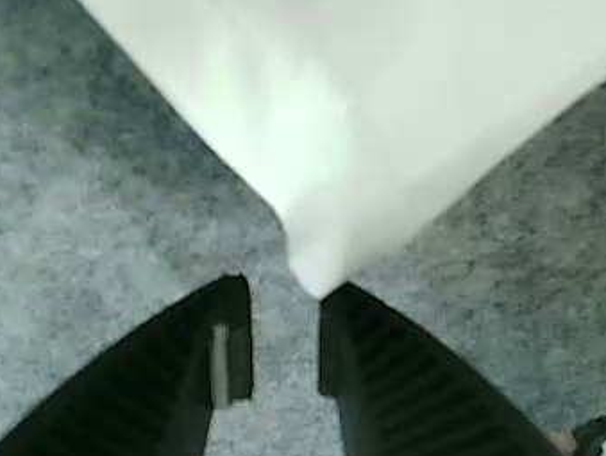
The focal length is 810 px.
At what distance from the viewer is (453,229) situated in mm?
141

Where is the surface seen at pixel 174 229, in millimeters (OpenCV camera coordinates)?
(-20, 0, 125)

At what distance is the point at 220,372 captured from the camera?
0.360ft

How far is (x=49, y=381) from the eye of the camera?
0.140 meters

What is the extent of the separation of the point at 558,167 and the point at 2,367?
0.097 metres

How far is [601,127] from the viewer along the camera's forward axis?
0.130 metres

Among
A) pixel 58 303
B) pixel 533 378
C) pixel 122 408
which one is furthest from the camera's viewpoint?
pixel 533 378

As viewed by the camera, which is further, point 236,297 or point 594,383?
point 594,383

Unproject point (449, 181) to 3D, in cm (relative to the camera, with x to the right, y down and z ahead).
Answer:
(2.2, -0.7, 12.3)

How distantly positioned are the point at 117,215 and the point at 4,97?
26 millimetres

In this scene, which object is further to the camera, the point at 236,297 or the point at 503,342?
the point at 503,342

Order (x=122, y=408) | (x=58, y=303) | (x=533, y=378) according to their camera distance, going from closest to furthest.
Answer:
1. (x=122, y=408)
2. (x=58, y=303)
3. (x=533, y=378)

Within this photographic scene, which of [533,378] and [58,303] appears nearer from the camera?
[58,303]

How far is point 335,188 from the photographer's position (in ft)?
0.380

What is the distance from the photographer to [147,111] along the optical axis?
4.23 inches

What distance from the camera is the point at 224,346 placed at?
109mm

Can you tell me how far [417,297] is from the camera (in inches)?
5.93

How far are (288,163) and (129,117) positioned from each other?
2.3 centimetres

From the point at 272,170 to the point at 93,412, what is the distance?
0.133 ft

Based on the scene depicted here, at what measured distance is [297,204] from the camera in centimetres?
11.9

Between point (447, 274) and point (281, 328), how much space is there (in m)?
0.031

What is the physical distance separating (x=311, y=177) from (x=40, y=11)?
0.043 metres

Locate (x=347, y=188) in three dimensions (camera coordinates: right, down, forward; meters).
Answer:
(0.006, -0.006, 0.116)
